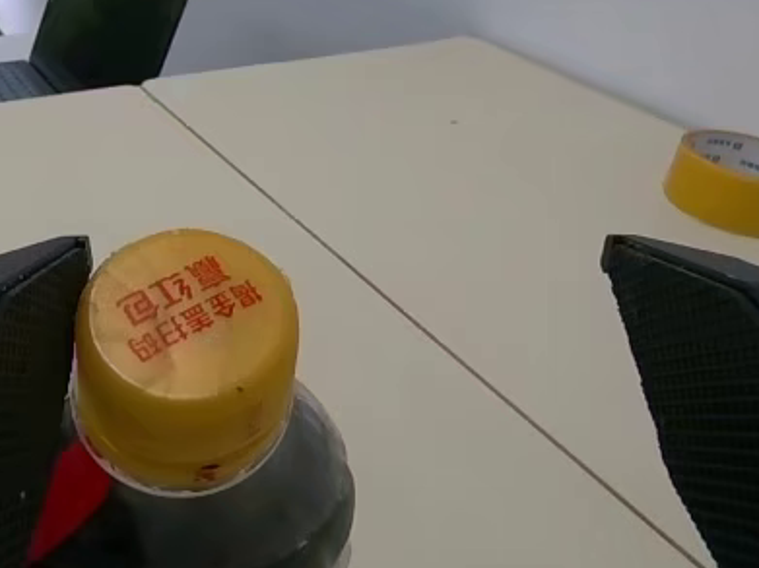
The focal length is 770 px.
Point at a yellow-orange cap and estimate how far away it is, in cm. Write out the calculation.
Location: (187, 318)
Opposite edges: (187, 229), (187, 487)
Size in pixels = 487 - 229 = 258 px
Physical size ≈ 3.2 cm
Depth = focal length * physical size / size in pixels = 770 * 3.2 / 258 = 9.6 cm
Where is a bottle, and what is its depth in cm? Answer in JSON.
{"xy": [195, 522], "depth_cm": 10.5}
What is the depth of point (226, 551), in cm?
10.7
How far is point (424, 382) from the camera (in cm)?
32.2
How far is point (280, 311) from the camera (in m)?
0.09
